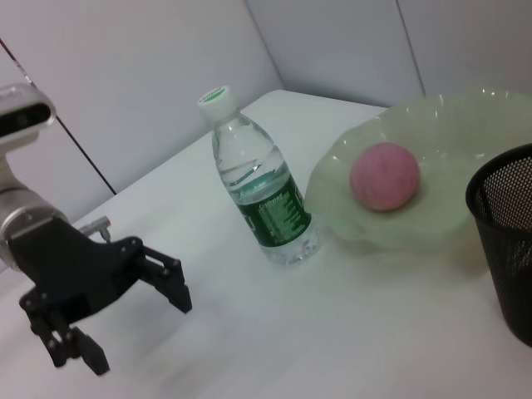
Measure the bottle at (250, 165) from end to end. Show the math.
True span ≈ 18.2 cm
Opposite edges: (212, 89), (298, 261)
Span in the image = sqrt((298 - 212)^2 + (261 - 89)^2) = 192 px
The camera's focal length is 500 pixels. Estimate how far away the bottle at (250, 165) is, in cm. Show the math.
Distance = focal length * true span / span in the image = 500 * 18.2 / 192 = 47.4 cm
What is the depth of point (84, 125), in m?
0.800
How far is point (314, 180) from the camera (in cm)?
49.5
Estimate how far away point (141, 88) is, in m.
0.824
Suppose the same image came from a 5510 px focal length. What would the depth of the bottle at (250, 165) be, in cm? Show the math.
Distance = focal length * true span / span in the image = 5510 * 18.2 / 192 = 522.3 cm
